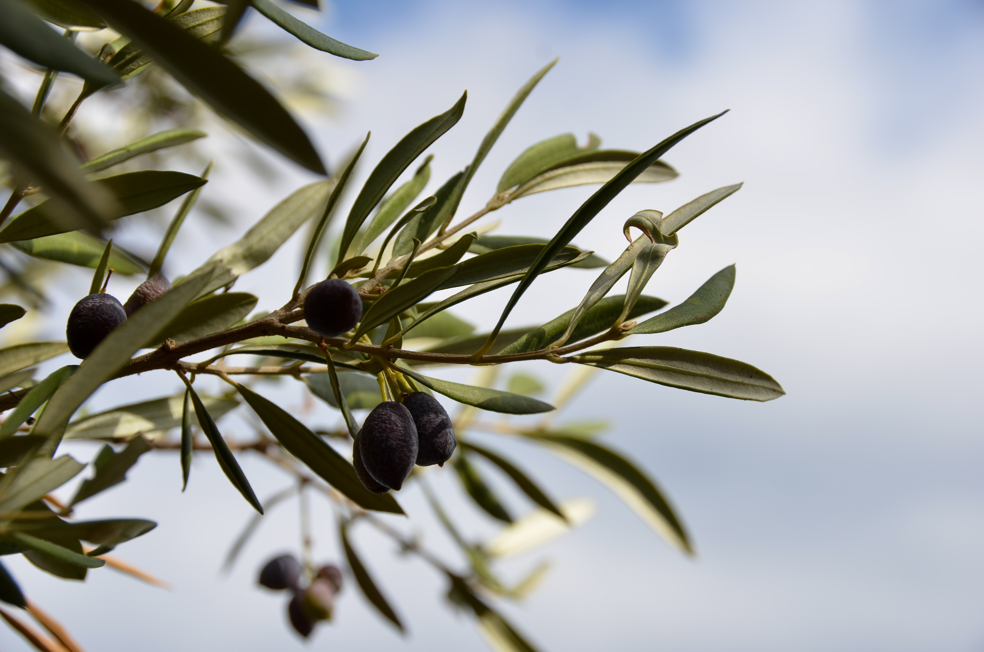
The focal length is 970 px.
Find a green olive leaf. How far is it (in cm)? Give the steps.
Location: (687, 370)
Endpoints: (573, 357), (781, 388)
Apparent size = √((781 − 573)² + (388 − 357)²) = 210 px
Real size ≈ 5.0 cm
Distance from the camera = focal length × real size / apparent size = 970 × 5.0 / 210 = 23.1 cm
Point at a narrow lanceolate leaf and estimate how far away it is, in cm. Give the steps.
Location: (589, 215)
Endpoints: (477, 355), (717, 114)
Apparent size = √((717 − 477)² + (355 − 114)²) = 340 px
Real size ≈ 7.4 cm
Distance from the camera = focal length × real size / apparent size = 970 × 7.4 / 340 = 21.1 cm
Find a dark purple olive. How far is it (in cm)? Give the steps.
Location: (389, 444)
Endpoints: (388, 401), (390, 488)
Apparent size = √((390 − 388)² + (488 − 401)²) = 87 px
Real size ≈ 1.9 cm
Distance from the camera = focal length × real size / apparent size = 970 × 1.9 / 87 = 21.2 cm
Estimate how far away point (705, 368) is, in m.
0.231
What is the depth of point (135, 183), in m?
0.234
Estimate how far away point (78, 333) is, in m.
0.211
